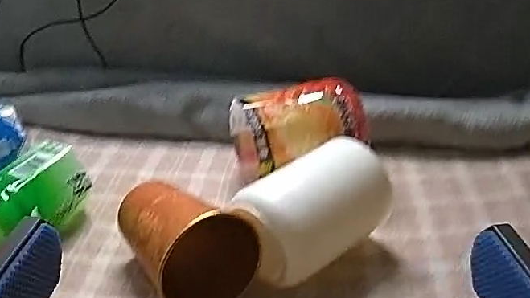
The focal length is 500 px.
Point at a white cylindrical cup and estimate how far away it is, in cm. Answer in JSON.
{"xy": [320, 206], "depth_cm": 29.4}
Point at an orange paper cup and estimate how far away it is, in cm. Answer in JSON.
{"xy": [199, 252], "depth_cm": 30.9}
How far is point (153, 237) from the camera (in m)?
0.275
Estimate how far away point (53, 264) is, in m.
0.101
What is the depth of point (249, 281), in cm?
30.1
